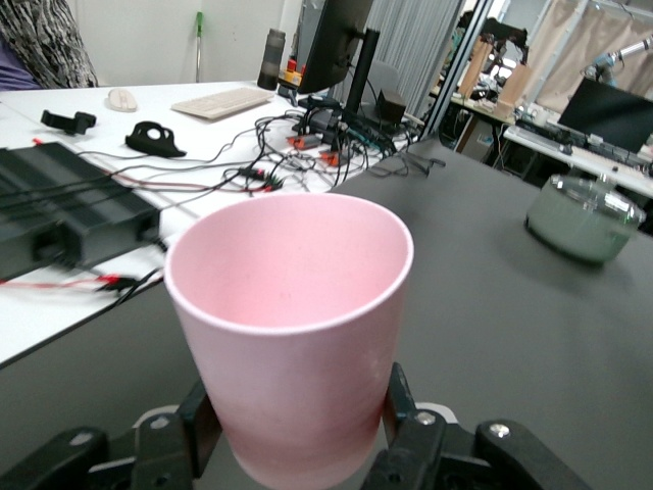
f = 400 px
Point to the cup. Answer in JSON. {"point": [291, 306]}
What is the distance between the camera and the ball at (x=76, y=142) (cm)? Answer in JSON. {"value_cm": null}
